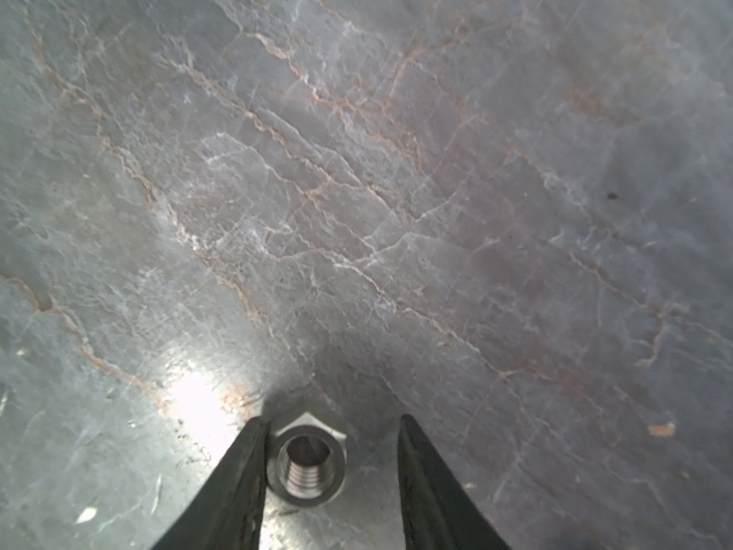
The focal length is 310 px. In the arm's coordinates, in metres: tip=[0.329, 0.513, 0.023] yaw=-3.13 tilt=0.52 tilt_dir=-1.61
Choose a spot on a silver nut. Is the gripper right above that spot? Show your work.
Silver nut: pixel (309, 464)
Spot straight below the gripper: (334, 441)
Error right in the image ≈ -0.008 m
Error up in the image ≈ -0.009 m
Image right, in the arm's axes = (cos(yaw), sin(yaw)) = (cos(-3.13), sin(-3.13)) = (-1.000, -0.012)
Image up, in the arm's axes = (-sin(yaw), cos(yaw)) = (0.012, -1.000)
Move = error right × image right + error up × image up = -0.008 × (-1.000, -0.012) + (-0.009) × (0.012, -1.000) = (0.008, 0.009) m
Goal = tip + move = (0.329, 0.513) + (0.008, 0.009) = (0.337, 0.522) m
Distance to move = √(0.008² + 0.009²) = 0.012 m
Lined up (within 0.02 m)? 0.012 < 0.02, so yes
